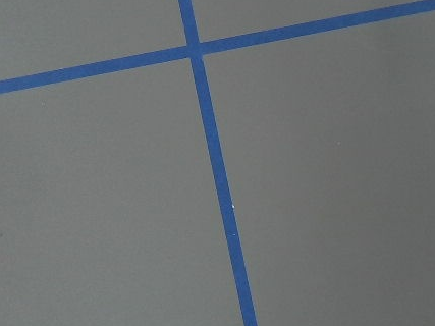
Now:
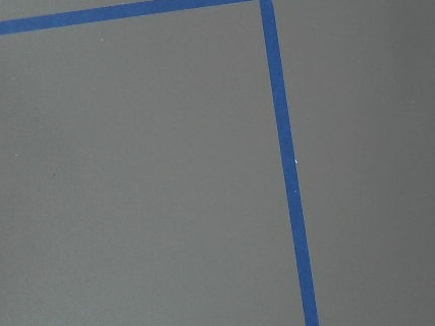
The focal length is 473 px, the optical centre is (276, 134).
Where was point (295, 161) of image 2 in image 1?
[233, 206]
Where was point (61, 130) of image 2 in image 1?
[7, 192]
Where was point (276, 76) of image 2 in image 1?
[210, 128]
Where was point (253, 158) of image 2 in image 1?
[192, 206]
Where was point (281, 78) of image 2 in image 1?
[215, 129]
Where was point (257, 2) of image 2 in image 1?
[188, 60]
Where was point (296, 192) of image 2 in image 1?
[236, 235]
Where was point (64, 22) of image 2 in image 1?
[6, 89]
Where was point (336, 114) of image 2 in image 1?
[268, 159]
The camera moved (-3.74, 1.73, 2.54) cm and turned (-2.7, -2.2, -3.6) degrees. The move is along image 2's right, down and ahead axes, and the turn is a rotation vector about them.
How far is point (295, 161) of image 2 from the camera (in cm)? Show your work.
Same point in image 1: (233, 206)
Lens distortion: small
With the camera's turn undone = (233, 206) rotated by (2.7, 2.2, 3.6) degrees = (248, 181)
Parallax in x = 248 - 295 = -47 px
Pixels from centre = 248 - 276 = -28 px
Depth = (focal length · move right - pixels from centre · move ahead) / parallax = (473 · (-3.74) - (-28) · 2.54) / (-47) = (-1769.02 - (-71.12)) / (-47) = -1697.9 / (-47) = 36.1 cm
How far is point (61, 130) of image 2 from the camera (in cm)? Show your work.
Same point in image 1: (7, 192)
Lens distortion: small
With the camera's turn undone = (7, 192) rotated by (2.7, 2.2, 3.6) degrees = (29, 153)
Parallax in x = 29 - 61 = -32 px
Pixels from centre = 29 - 276 = -247 px
Depth = (focal length · move right - pixels from centre · move ahead) / parallax = (473 · (-3.74) - (-247) · 2.54) / (-32) = (-1769.02 - (-627.38)) / (-32) = -1141.64 / (-32) = 35.7 cm
